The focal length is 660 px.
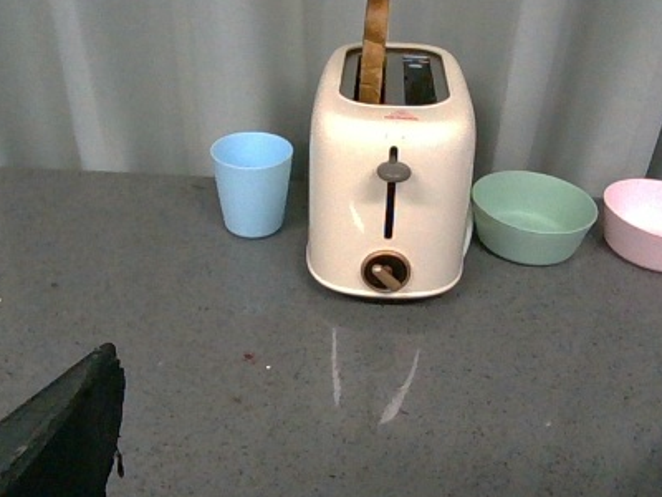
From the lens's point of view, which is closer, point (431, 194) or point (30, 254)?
point (431, 194)

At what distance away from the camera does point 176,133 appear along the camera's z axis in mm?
751

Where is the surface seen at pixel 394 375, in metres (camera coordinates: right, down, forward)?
(0.048, 0.094, 0.496)

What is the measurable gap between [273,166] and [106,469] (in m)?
0.518

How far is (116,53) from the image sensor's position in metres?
0.690

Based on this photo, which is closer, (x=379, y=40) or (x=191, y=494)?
(x=191, y=494)

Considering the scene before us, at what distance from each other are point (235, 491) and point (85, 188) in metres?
0.441

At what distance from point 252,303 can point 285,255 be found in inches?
3.03

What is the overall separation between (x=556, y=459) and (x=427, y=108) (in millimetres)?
263

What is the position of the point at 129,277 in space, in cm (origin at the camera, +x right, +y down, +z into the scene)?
(-17.9, 2.6, 58.9)

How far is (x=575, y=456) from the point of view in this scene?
0.436 meters

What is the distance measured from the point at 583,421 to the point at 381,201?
211 mm

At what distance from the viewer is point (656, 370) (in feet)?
1.663

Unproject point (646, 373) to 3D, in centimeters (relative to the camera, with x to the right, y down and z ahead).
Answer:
(24.0, 9.5, 50.3)

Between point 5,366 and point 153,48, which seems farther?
point 153,48

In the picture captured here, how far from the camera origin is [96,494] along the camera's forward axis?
9.2cm

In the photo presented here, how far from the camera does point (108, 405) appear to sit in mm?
94

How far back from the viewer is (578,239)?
61.0 cm

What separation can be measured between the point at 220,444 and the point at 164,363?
92mm

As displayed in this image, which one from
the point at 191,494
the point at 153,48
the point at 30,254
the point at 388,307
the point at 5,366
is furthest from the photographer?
the point at 153,48

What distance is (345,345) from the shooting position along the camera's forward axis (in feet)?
1.710

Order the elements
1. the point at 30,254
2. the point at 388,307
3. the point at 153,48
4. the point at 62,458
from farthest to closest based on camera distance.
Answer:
1. the point at 153,48
2. the point at 30,254
3. the point at 388,307
4. the point at 62,458

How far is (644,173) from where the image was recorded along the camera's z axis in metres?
0.707
